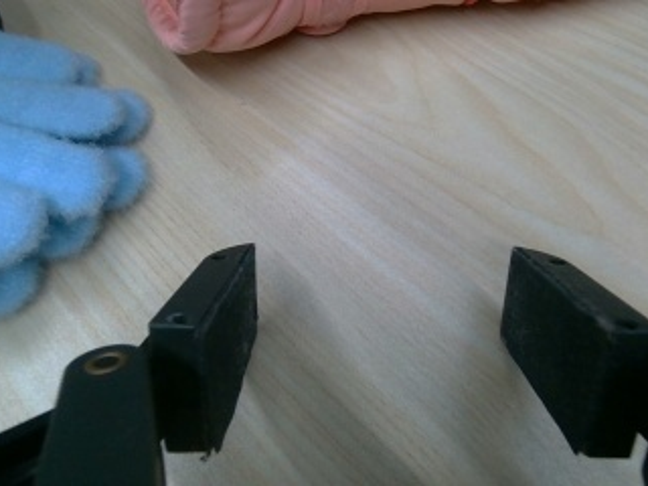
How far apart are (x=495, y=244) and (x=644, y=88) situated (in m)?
0.083

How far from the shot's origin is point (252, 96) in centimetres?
14.3

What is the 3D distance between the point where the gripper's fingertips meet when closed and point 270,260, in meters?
0.027

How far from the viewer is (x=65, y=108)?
0.390 feet

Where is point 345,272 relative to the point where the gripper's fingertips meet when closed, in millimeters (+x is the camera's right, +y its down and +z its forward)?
(-7, 1, 2)

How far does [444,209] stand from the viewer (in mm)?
122

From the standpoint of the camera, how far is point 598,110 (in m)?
0.137

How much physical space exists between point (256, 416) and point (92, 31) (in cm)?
14.6

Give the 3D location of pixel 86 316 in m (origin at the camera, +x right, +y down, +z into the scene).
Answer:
(-0.059, 0.018, 0.111)

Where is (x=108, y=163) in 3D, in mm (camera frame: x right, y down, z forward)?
(-57, -21, 117)

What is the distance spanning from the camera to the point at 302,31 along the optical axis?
0.496 ft

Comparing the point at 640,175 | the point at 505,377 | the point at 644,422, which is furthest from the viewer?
the point at 640,175

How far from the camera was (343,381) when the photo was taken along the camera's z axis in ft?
0.333

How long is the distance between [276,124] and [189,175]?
3.1 centimetres

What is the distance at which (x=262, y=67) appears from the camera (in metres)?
0.148

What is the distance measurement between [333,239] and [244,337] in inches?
1.70

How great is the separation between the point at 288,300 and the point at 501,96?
9.5 cm

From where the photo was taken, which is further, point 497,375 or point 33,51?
point 33,51

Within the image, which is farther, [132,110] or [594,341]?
[132,110]

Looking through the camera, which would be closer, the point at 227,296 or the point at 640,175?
the point at 227,296

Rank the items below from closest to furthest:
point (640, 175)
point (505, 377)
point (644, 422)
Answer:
point (644, 422) → point (505, 377) → point (640, 175)

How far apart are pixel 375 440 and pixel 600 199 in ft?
0.298

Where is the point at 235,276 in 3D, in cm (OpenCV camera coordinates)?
(-1.6, 0.6, 8.0)

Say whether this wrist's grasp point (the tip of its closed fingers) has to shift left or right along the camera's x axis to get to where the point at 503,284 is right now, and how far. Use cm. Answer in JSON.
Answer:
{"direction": "right", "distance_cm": 3.4}

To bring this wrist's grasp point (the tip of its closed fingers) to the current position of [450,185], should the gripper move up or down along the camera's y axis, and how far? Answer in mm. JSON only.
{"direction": "up", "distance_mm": 23}

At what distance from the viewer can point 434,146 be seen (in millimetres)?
132

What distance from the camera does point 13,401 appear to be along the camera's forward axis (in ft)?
0.334
